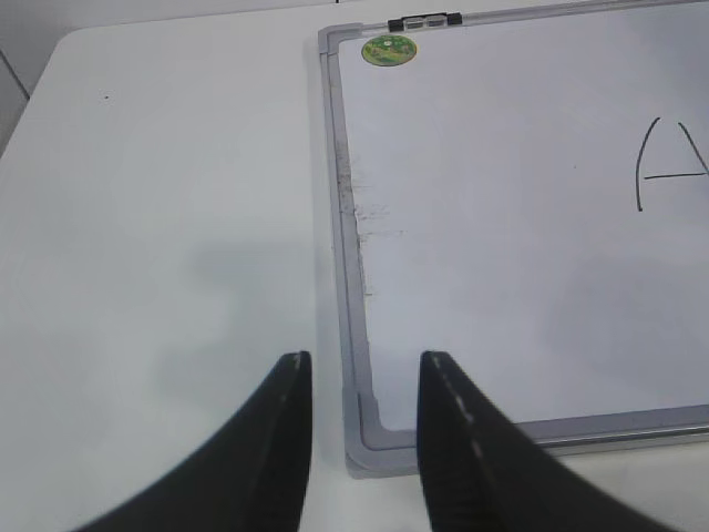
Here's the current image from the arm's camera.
the white table seen at (155, 222) depth estimate: 40.8cm
the surface at (420, 253) range from camera: 36.9cm
depth order the surface at (204, 382) vs the surface at (384, 121) - farther: the surface at (384, 121)
